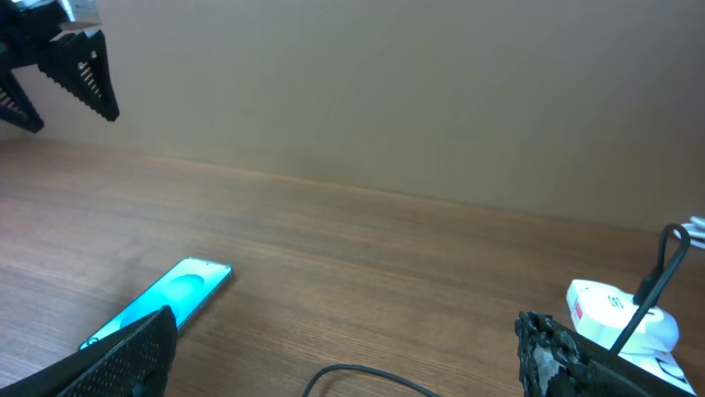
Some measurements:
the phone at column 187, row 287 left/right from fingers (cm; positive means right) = -17.4
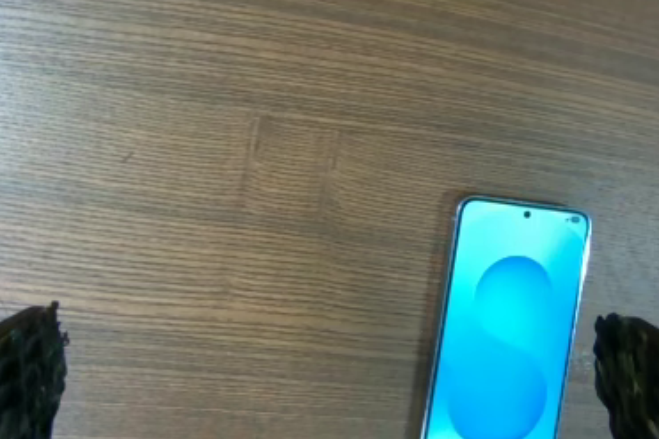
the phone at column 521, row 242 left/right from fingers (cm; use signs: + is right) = 8.7
